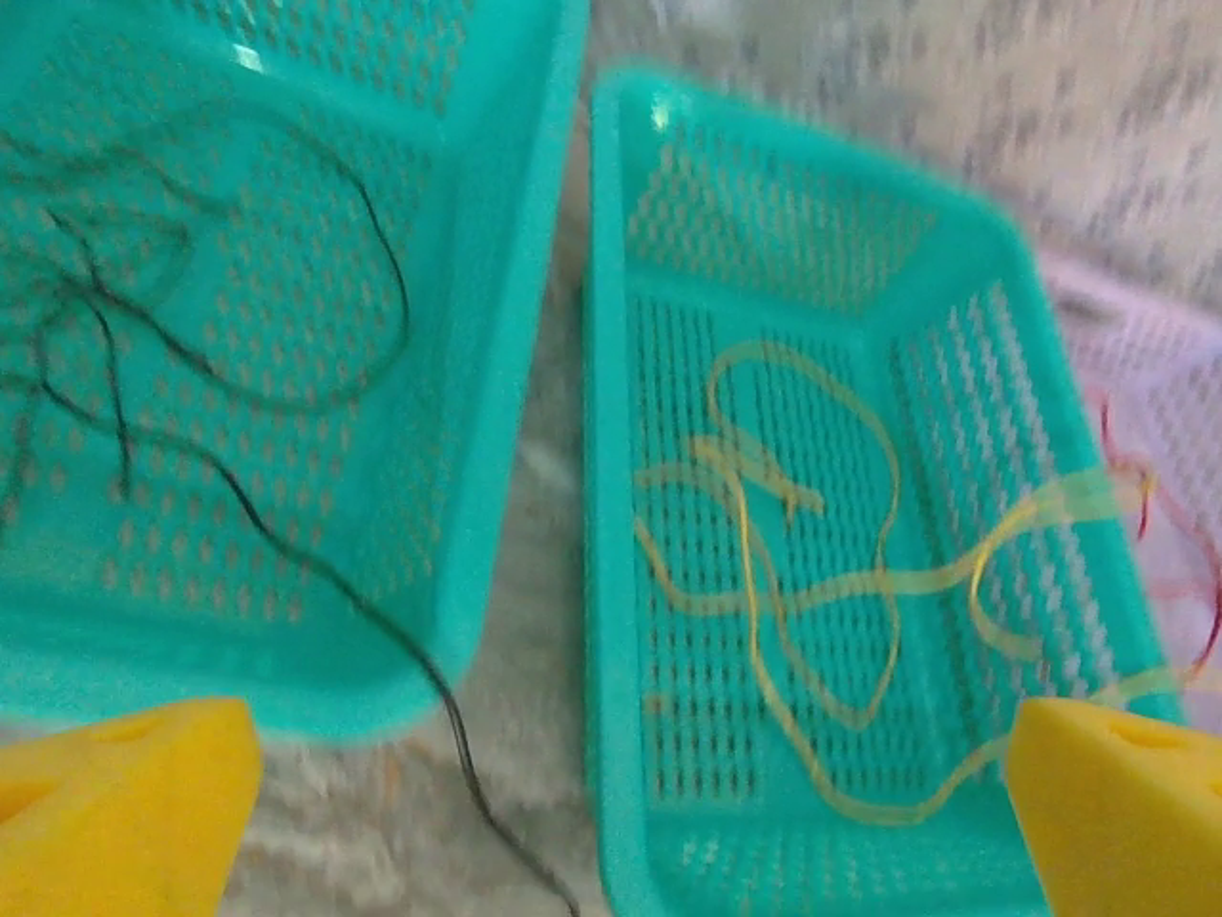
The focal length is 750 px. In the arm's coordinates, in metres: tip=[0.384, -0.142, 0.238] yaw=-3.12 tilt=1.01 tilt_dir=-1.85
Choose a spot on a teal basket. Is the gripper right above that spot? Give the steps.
Teal basket: at (749, 228)
Spot straight below the gripper: (374, 821)
Error right in the picture ≈ 0.143 m
Error up in the picture ≈ 0.292 m
Picture right, in the arm's axes = (cos(yaw), sin(yaw)) = (cos(-3.12), sin(-3.12)) = (-1.000, -0.022)
Picture up, in the arm's axes = (-sin(yaw), cos(yaw)) = (0.022, -1.000)
Move = error right × picture right + error up × picture up = 0.143 × (-1.000, -0.022) + 0.292 × (0.022, -1.000) = (-0.137, -0.295) m
New position = tip + move = (0.384, -0.142) + (-0.137, -0.295) = (0.247, -0.437) m
Distance to move = √((-0.137)² + (-0.295)²) = 0.325 m
Lined up (within 0.02 m)? 0.325 ≥ 0.02, so no
